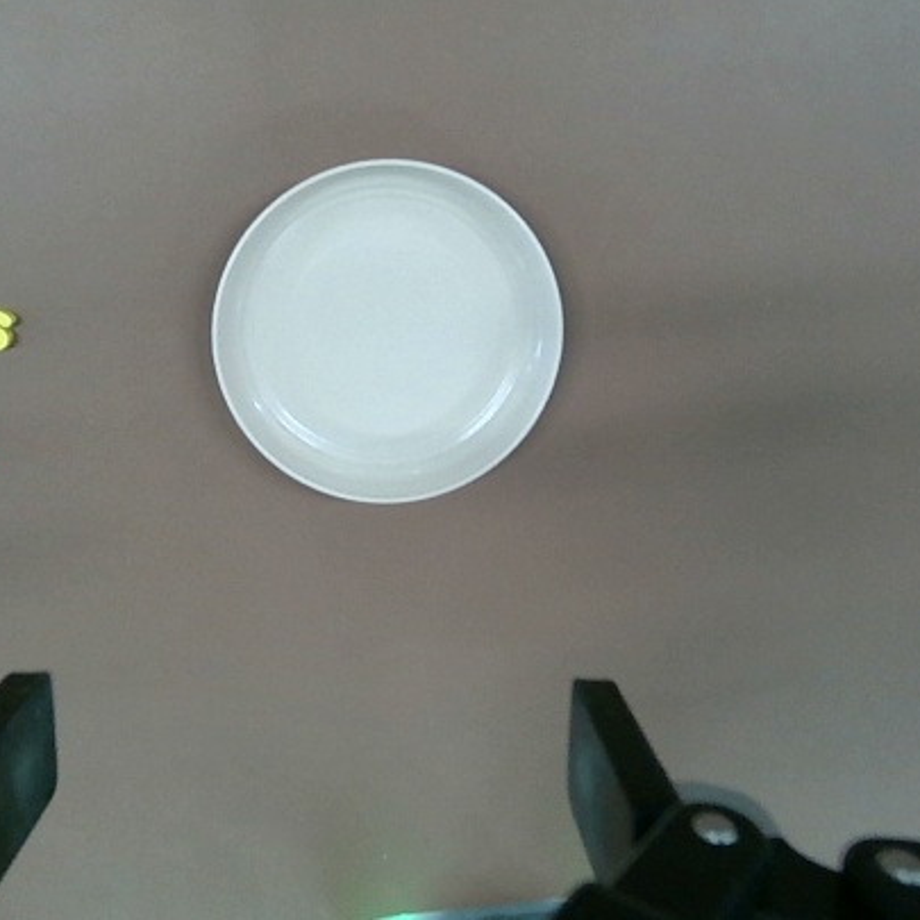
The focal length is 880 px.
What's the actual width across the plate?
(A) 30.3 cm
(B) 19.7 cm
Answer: B
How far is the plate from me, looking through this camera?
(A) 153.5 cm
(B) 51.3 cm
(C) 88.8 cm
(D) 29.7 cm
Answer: B
